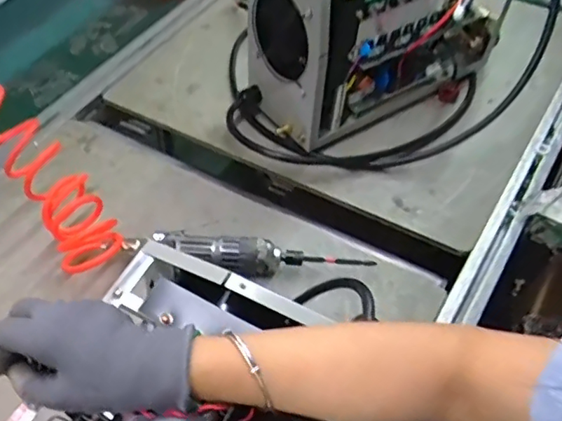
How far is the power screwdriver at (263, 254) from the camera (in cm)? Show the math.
Edge pixels: (151, 238), (375, 265)
Physical span across the line of sight ≈ 26.4 cm
Span in pixels = √((375 - 151)² + (265 - 238)²) = 226 px
Focal length ≈ 540 px
Depth = focal length × physical span / span in pixels = 540 × 26.4 / 226 = 63.1 cm
